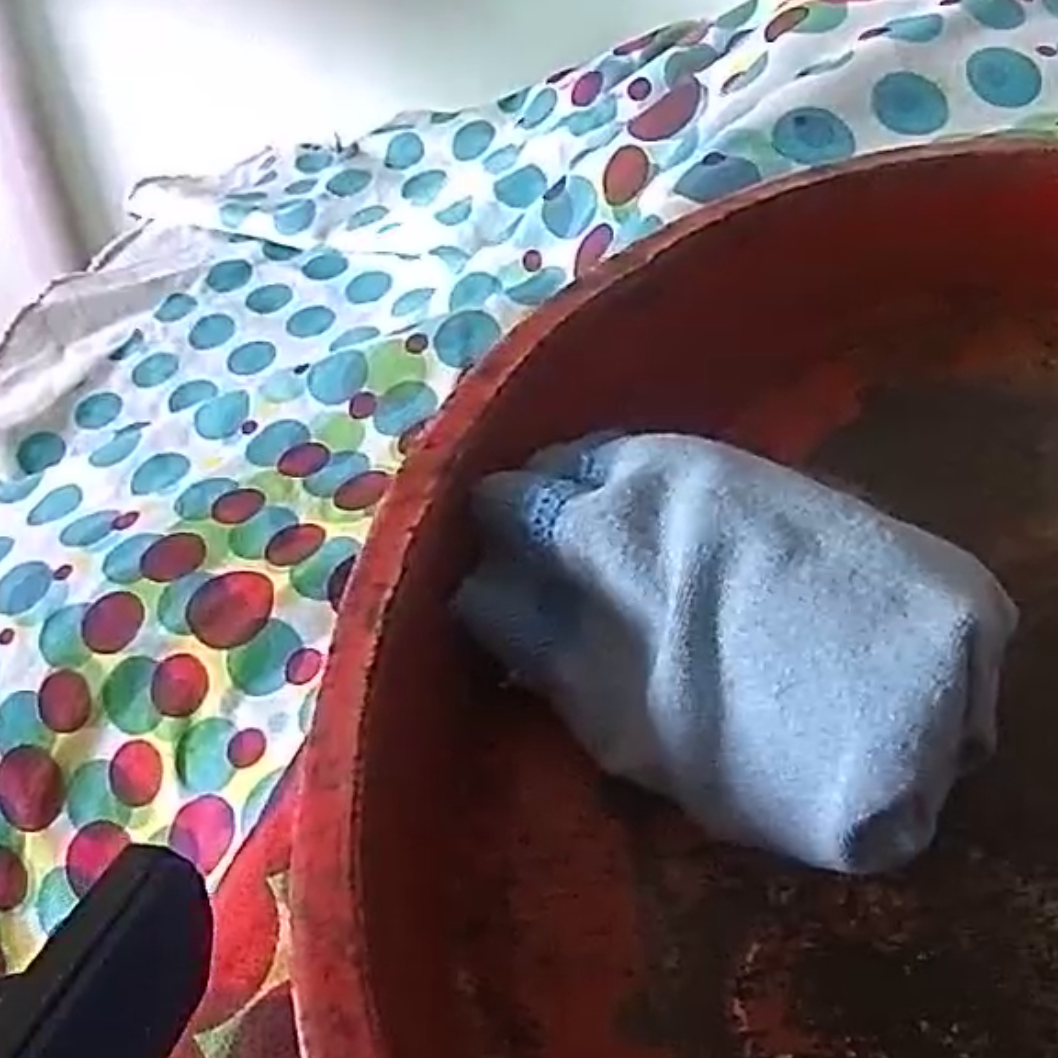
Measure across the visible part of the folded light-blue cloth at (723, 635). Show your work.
Real size ≈ 5.3 cm
Opposite edges: (647, 788), (805, 472)
Apparent size = √((805 - 647)² + (788 - 472)²) = 353 px
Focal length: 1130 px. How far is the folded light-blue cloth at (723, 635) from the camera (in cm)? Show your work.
Depth = focal length × real size / apparent size = 1130 × 5.3 / 353 = 17.0 cm
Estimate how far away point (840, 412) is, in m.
0.244
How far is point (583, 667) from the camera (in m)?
0.171
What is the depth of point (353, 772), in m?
0.140
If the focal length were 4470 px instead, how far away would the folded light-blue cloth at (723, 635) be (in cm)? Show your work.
Depth = focal length × real size / apparent size = 4470 × 5.3 / 353 = 67.1 cm
